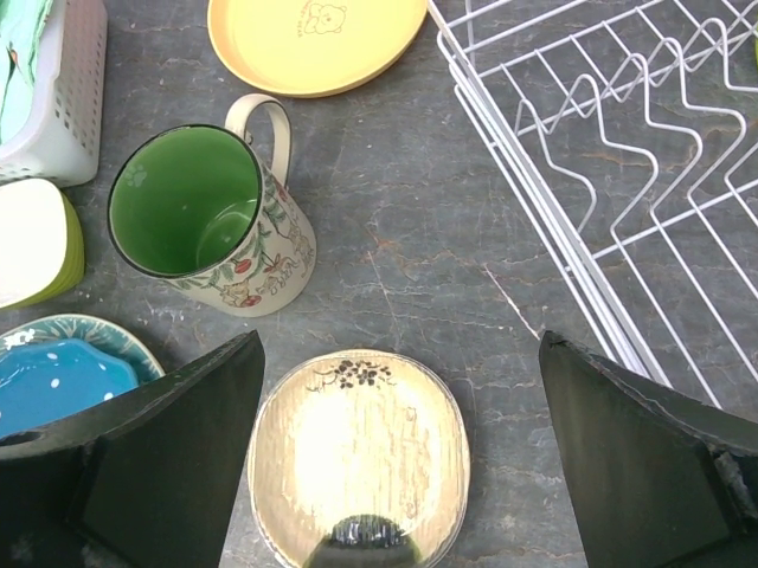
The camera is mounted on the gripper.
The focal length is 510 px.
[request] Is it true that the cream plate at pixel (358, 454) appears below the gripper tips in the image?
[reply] yes
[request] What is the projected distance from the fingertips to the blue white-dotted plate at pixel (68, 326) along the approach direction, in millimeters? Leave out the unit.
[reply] 140
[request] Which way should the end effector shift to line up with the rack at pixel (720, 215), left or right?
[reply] right
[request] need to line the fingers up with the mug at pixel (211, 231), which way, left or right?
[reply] left
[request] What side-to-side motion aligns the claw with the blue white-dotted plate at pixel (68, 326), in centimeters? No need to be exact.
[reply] 26 left
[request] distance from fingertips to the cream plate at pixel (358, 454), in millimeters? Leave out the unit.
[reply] 231
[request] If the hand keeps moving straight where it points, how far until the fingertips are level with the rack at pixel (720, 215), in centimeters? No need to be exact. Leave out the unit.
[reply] 19
